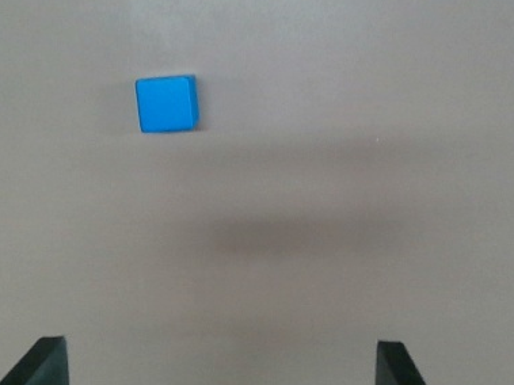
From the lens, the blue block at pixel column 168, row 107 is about 19 inches away.
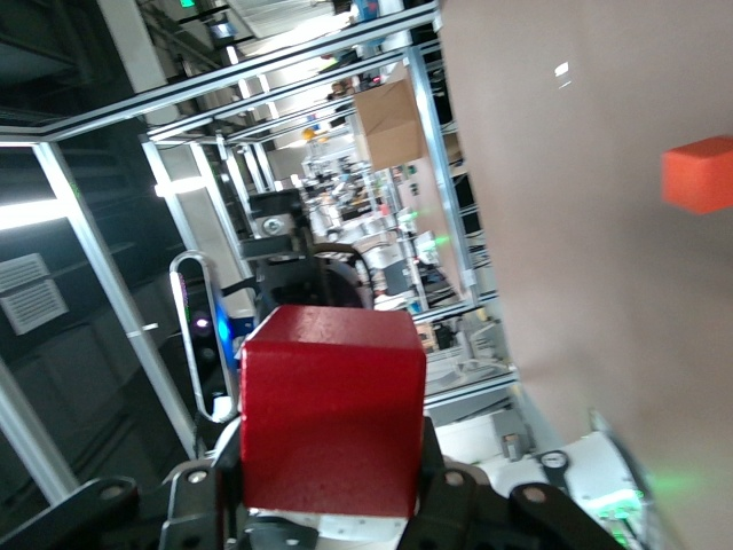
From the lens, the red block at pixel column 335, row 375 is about 5 inches away.
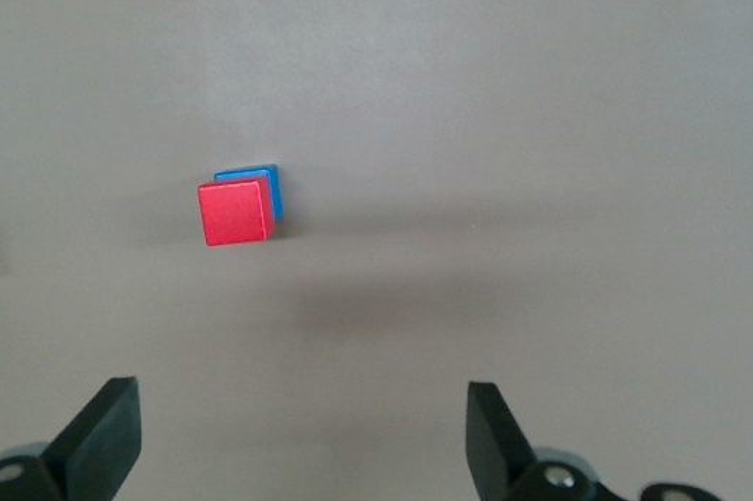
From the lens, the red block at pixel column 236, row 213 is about 17 inches away.
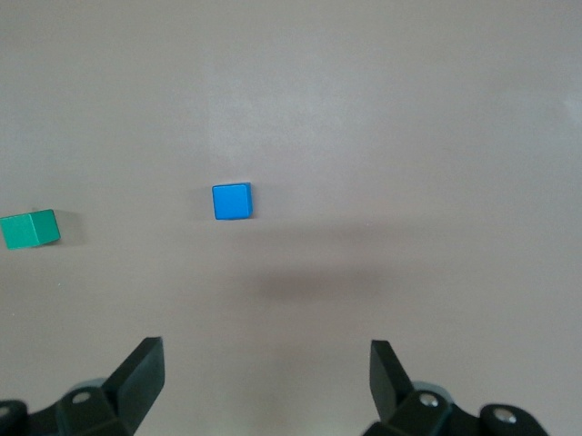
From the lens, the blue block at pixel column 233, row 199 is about 20 inches away.
